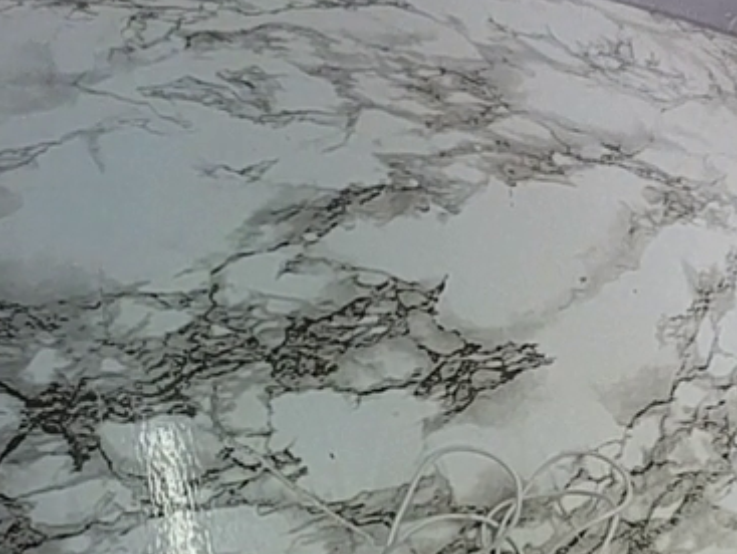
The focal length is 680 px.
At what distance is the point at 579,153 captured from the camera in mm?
382

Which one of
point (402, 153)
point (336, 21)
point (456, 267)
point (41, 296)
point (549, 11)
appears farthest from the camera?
point (549, 11)

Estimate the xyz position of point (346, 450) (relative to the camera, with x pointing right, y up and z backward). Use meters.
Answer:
(-0.007, -0.060, -0.229)

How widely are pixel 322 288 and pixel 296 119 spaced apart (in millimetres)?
96

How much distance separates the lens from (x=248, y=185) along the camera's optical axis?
0.283m

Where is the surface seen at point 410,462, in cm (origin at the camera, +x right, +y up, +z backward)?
(1.6, -6.5, -23.4)

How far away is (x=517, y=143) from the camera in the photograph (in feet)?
1.195

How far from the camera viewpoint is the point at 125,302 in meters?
0.232

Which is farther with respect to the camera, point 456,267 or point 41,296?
point 456,267

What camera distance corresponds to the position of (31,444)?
7.54 inches

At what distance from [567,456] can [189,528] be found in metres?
0.149

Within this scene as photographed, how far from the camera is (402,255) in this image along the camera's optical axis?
0.946 ft

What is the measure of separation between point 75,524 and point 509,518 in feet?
0.492

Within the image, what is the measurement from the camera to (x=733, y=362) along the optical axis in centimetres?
32.8

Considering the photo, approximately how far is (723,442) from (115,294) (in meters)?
0.281

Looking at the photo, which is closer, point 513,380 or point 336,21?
point 513,380

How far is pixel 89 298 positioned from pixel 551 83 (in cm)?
31.9

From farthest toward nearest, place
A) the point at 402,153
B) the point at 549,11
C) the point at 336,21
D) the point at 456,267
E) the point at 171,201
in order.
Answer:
the point at 549,11
the point at 336,21
the point at 402,153
the point at 456,267
the point at 171,201

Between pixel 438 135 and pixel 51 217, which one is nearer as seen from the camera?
pixel 51 217

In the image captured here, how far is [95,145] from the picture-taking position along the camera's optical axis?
269 millimetres

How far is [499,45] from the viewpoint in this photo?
42.5cm

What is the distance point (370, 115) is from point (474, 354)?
0.136 m

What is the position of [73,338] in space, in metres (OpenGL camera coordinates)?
(-0.101, -0.021, -0.217)
